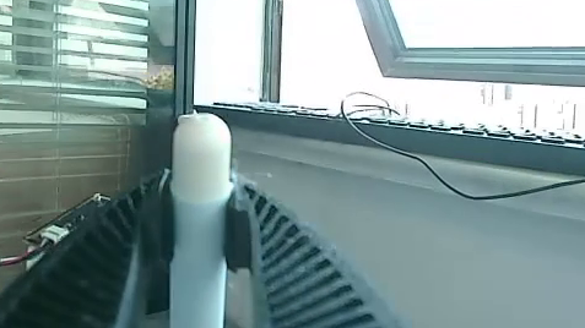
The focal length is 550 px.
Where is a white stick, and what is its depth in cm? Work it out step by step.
Location: (202, 140)
Endpoints: (175, 245), (224, 246)
Size in pixels = sqrt((224 - 175)^2 + (246 - 245)^2) = 49 px
Actual size: about 1.1 cm
Distance = focal length * actual size / size in pixels = 550 * 1.1 / 49 = 12.3 cm
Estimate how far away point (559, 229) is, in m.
0.437
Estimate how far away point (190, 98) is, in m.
0.828
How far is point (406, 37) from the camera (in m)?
1.085
